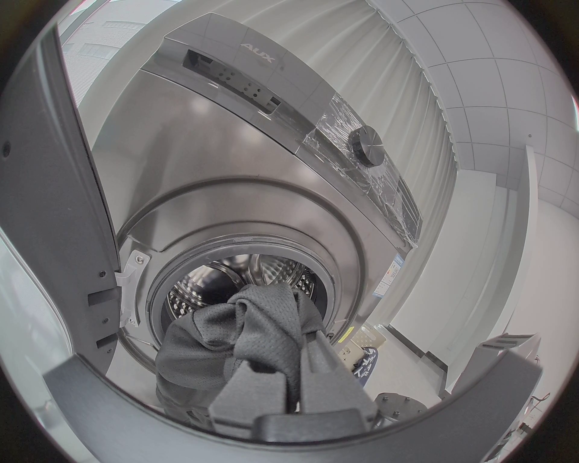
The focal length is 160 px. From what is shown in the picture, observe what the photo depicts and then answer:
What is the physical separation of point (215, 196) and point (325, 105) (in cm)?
16.9

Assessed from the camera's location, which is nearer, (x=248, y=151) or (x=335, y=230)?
(x=248, y=151)

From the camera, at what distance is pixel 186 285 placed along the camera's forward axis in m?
0.447

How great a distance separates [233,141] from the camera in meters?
0.136

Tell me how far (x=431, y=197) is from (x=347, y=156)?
188.4 cm

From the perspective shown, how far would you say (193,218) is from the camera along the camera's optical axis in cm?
15.4

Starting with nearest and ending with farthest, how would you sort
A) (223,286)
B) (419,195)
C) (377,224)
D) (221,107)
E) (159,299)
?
(221,107) < (159,299) < (377,224) < (223,286) < (419,195)

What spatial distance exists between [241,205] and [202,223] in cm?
4.8

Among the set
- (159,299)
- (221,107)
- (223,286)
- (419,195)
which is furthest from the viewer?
(419,195)

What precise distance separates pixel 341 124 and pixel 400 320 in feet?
8.381

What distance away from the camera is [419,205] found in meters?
1.236

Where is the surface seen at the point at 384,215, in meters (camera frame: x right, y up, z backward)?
(0.164, 0.026, -0.244)

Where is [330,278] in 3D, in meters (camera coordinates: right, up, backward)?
(0.066, -0.079, -0.247)

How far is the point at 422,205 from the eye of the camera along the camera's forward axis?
1256 mm

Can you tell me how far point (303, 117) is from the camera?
0.145 m

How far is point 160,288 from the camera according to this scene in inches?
5.92

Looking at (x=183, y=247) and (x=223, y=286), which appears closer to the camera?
(x=183, y=247)

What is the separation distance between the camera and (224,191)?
158 mm

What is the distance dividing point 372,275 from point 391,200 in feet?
0.491

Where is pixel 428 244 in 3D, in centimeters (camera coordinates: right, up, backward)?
(178.5, -18.1, -159.8)

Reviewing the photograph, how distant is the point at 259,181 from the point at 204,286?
0.478 m

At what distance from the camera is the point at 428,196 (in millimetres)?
1283

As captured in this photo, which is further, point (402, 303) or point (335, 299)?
point (402, 303)
